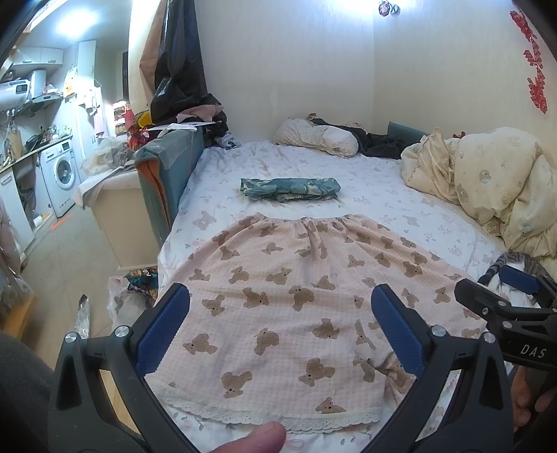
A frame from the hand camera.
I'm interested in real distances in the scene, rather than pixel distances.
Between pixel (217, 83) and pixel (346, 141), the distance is one thousand eighteen millimetres.
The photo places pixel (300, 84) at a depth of one thousand four hundred forty-two millimetres.
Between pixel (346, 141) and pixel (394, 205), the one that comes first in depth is pixel (394, 205).
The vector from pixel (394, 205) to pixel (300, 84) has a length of one thousand three hundred twenty-nine millimetres.
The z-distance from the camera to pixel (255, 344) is two hundred sixty-four millimetres.
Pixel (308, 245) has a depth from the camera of four hundred forty-eight millimetres.
